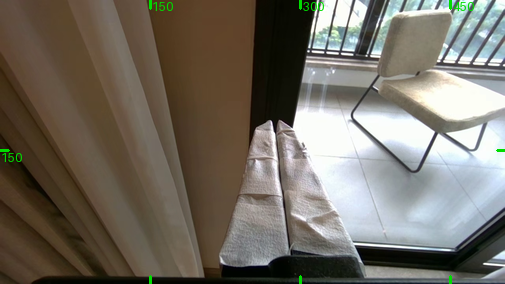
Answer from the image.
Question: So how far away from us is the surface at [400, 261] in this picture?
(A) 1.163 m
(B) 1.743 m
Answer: A

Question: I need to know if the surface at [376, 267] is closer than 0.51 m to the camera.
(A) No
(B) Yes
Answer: A

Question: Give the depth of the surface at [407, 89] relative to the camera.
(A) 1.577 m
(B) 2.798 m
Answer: A

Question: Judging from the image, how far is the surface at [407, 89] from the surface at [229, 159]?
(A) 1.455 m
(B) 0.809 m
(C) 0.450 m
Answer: A

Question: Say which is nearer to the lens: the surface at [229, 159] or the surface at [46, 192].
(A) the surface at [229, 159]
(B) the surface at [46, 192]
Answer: B

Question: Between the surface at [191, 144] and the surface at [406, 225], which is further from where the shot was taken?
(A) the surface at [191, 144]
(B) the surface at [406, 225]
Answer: B

